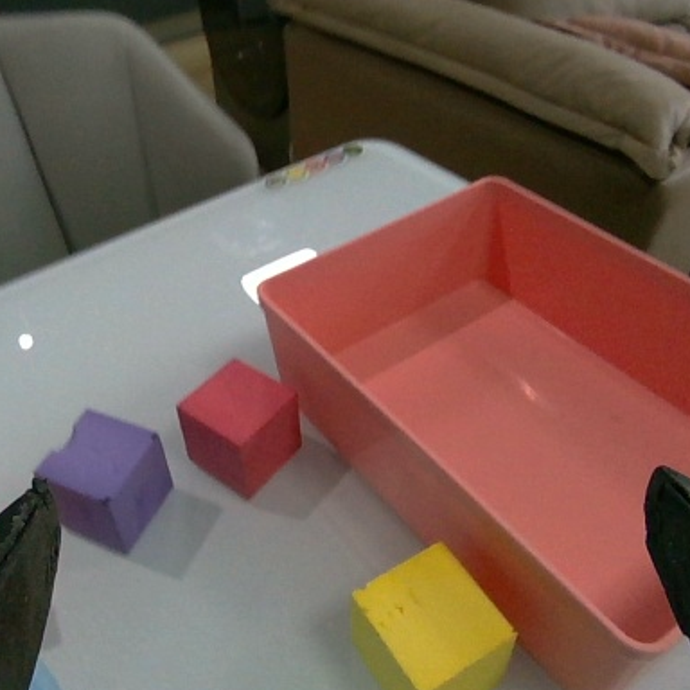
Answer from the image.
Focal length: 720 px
Question: What's the distance to the pink bin from the camera position, in centimeters? Tell me briefly.
Answer: It's 58.4 cm away.

Question: What's the distance to the rough blue block at <108, 477> from the camera position, in centimeters? Tell me briefly.
Answer: It's 44.5 cm away.

Question: Ignore everything else; how wide is the rough blue block at <108, 477>, in centimeters? Tell me briefly.
Answer: I'd put it at 7.5 cm.

